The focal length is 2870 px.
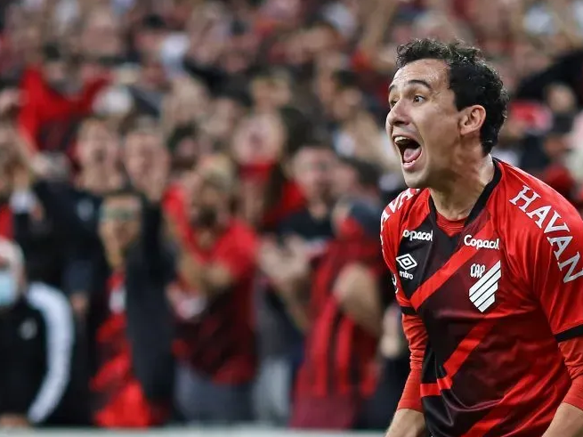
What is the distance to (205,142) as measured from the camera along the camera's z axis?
18980 mm

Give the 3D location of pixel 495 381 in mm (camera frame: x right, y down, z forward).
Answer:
(616, 493, 8698)

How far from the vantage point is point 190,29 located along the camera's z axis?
975 inches

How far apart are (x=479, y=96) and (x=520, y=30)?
11.9m

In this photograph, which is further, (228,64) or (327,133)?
(228,64)

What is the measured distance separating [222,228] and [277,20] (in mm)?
8588

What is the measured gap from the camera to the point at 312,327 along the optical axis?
15041 millimetres

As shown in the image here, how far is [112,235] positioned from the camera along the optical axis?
52.7ft

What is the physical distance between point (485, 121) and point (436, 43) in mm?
290

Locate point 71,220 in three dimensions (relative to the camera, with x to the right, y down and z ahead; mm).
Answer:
(-1295, 10, 16901)

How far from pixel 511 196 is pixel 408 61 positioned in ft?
1.96

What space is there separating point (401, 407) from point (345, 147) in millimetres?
9150

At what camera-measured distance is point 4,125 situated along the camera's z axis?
19580mm

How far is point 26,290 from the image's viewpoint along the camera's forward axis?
53.9 ft

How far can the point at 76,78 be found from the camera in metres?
23.2

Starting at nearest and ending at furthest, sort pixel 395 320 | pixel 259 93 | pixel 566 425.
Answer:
pixel 566 425, pixel 395 320, pixel 259 93

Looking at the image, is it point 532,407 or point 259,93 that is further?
point 259,93

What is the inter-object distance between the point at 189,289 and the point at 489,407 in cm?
729

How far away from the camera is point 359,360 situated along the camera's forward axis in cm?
1476

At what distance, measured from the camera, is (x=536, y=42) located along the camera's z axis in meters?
20.2

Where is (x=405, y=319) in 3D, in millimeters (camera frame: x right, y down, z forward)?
(373, 329, 9413)

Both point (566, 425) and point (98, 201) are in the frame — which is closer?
point (566, 425)

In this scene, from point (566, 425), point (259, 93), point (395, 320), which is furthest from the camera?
point (259, 93)
